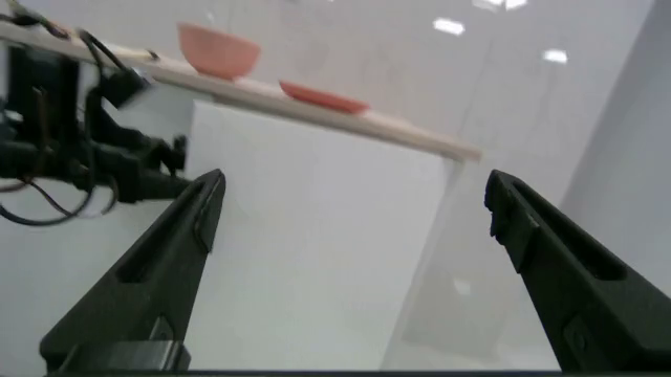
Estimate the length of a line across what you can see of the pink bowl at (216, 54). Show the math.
True size ~ 12.3 cm
Endpoints: (179, 44), (253, 64)
Size in pixels = sqrt((253 - 179)**2 + (64 - 44)**2) = 77 px
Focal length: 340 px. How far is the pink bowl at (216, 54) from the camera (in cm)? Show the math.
Distance = focal length * true size / size in pixels = 340 * 12.3 / 77 = 54.3 cm
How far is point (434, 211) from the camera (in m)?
0.547
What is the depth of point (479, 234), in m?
1.180
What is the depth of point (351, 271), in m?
0.589
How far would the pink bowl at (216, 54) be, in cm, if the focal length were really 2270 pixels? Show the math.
Distance = focal length * true size / size in pixels = 2270 * 12.3 / 77 = 362.6 cm
